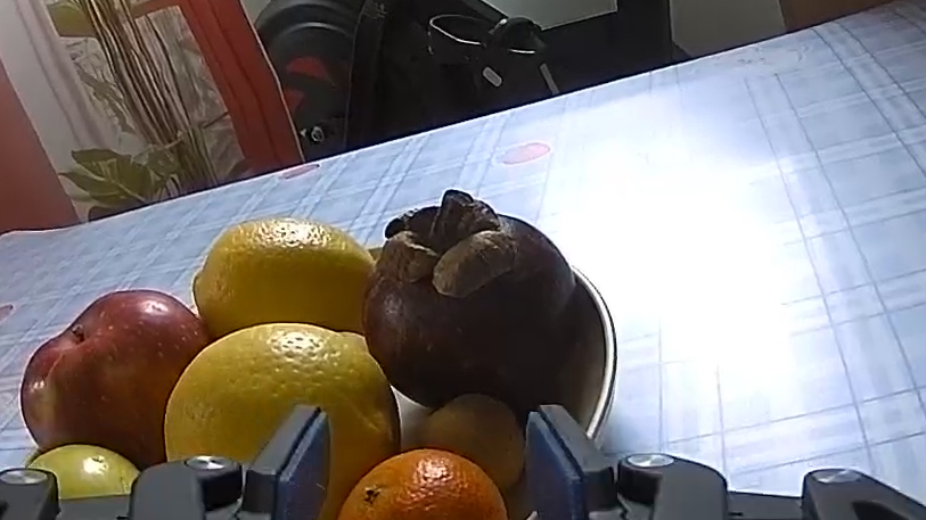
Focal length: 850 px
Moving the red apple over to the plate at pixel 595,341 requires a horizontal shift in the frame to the right.
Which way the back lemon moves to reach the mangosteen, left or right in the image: right.
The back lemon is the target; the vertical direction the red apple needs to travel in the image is up.
